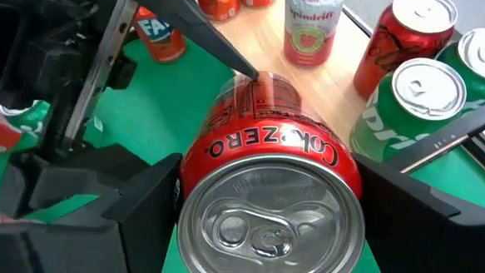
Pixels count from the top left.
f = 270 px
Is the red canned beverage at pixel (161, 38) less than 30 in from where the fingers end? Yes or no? yes
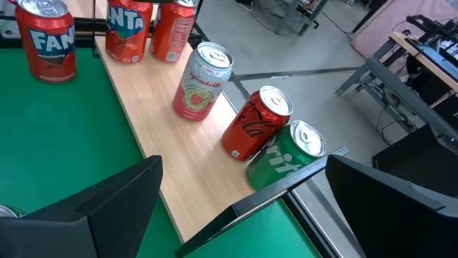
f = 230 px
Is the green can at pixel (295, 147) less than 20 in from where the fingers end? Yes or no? yes
